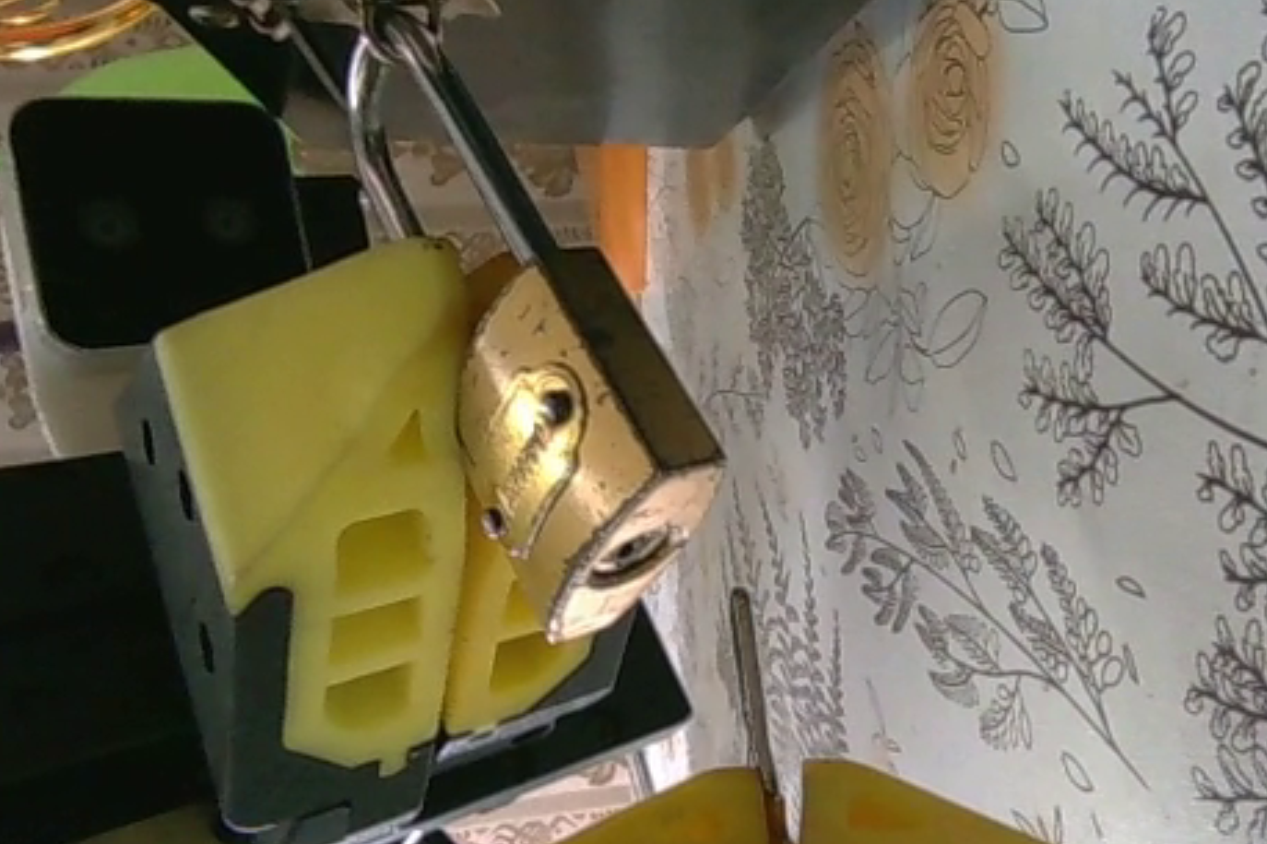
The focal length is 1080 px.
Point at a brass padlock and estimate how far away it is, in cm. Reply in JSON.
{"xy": [593, 457], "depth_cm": 9.6}
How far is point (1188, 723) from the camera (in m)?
0.10
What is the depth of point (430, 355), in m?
0.11
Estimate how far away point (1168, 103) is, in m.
0.10
